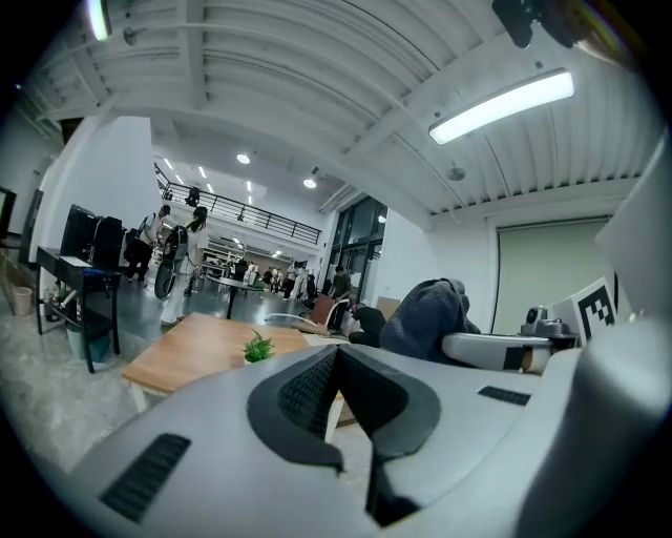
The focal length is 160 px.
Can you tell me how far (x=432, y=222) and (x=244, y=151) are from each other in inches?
278.55

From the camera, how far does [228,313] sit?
1.873 m

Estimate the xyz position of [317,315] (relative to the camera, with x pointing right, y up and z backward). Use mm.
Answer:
(-427, -1086, -3450)

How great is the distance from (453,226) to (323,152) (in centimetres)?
237.9

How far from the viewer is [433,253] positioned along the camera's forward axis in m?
2.649

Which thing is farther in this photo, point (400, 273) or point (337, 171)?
point (400, 273)

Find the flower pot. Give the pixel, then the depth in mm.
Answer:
(256,348), 665 mm

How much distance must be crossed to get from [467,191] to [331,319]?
3454 mm

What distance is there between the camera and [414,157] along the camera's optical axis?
1.564 m

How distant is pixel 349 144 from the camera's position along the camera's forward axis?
63.95 inches

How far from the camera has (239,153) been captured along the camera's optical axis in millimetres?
4794

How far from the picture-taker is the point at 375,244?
4728mm

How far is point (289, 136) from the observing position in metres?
1.446

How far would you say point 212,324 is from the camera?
1.082m

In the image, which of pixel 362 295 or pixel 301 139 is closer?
pixel 301 139

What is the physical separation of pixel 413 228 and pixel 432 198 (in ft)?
3.290

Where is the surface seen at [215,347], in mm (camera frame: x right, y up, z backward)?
(-762, -505, -794)

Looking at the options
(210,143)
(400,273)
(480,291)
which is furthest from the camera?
(210,143)
